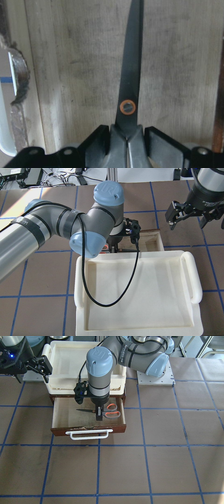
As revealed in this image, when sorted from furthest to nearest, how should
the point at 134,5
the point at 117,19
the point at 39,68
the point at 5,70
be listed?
the point at 5,70 > the point at 117,19 > the point at 39,68 > the point at 134,5

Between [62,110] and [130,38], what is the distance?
0.116 metres

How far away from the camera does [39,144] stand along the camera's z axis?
0.164m

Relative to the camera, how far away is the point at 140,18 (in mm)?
137

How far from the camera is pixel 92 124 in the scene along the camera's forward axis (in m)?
0.214

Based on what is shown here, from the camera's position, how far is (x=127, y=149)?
13.7cm

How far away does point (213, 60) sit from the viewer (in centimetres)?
19.7

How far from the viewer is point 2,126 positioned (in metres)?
0.178

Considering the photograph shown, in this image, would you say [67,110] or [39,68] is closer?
[39,68]

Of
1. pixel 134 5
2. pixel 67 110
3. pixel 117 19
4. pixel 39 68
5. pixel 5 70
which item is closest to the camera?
pixel 134 5

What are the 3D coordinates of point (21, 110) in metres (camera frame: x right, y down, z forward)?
(-0.066, 0.019, 0.140)

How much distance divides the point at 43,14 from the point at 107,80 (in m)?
0.087

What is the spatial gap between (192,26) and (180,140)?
4.92 inches

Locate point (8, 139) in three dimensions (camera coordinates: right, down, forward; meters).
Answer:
(-0.099, 0.052, 0.182)

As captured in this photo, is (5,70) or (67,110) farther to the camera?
(5,70)

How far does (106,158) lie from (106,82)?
0.283ft

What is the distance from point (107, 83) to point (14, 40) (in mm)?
98

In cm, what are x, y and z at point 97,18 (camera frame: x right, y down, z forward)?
(-1.5, -6.5, 18.9)

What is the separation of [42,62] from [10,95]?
0.198m

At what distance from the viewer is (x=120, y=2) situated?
0.608 feet

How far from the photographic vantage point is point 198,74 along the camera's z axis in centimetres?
20.0

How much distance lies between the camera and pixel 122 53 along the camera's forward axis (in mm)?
196
